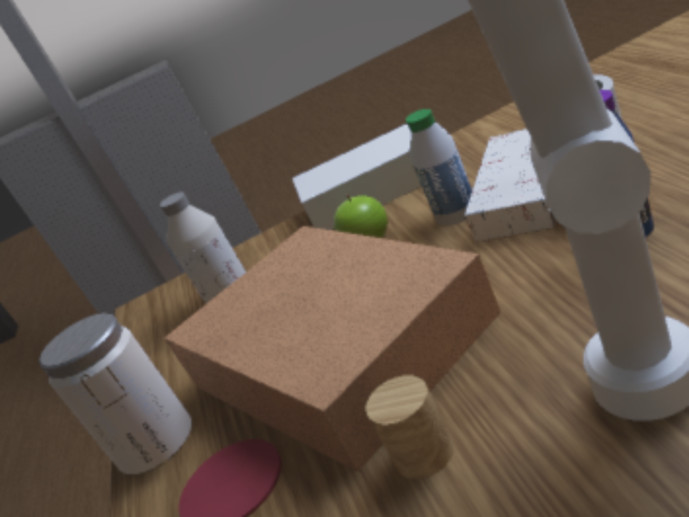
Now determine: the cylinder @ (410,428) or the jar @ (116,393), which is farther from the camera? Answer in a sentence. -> Comparing the jar @ (116,393) and the cylinder @ (410,428), the more distant object is the jar.
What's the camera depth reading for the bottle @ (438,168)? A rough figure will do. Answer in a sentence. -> The distance between the lens and the bottle @ (438,168) is 79 cm.
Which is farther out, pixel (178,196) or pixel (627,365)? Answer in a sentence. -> Between pixel (178,196) and pixel (627,365), the more distant from the lens is pixel (178,196).
